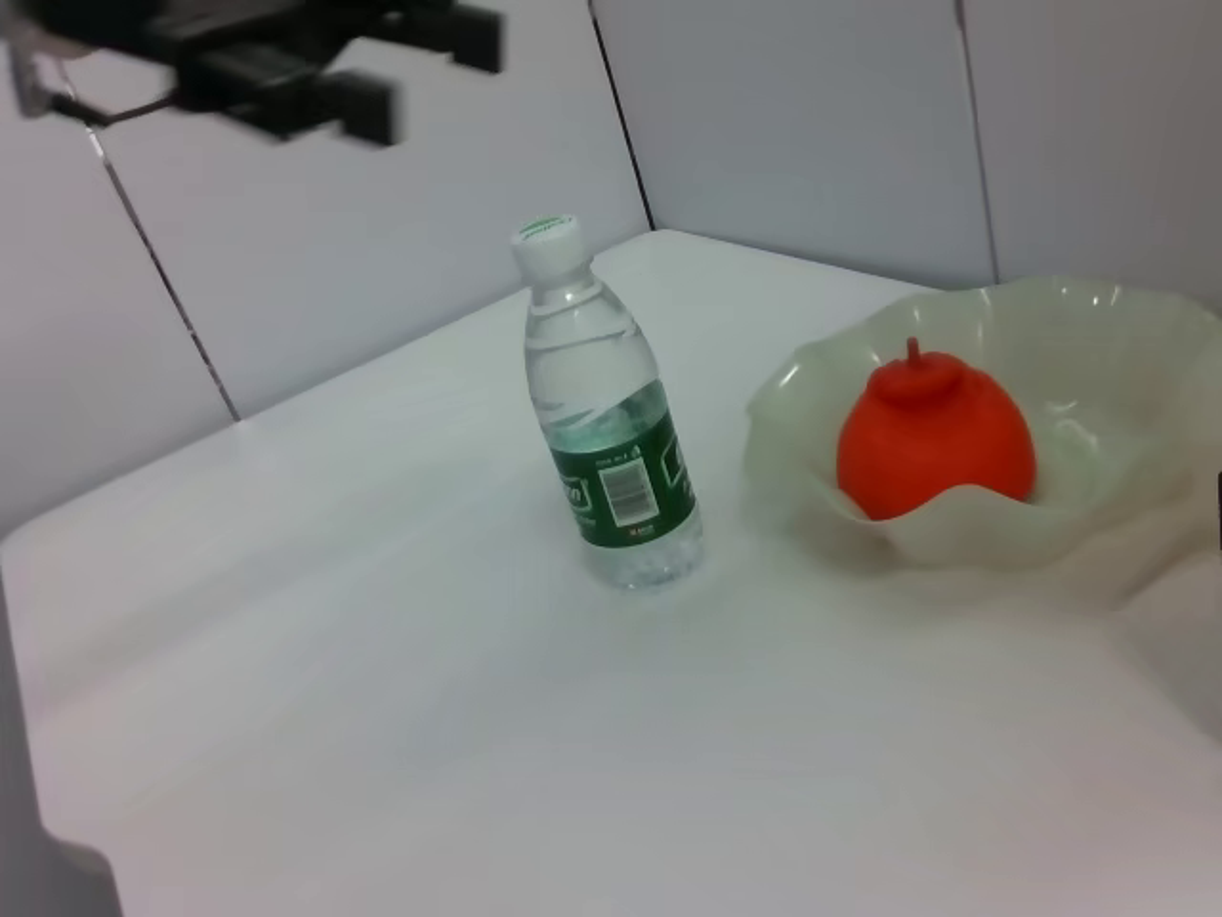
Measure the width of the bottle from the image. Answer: ~6 cm
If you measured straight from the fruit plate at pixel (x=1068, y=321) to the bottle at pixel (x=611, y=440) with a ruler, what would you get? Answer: ~24 cm
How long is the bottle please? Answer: ~18 cm
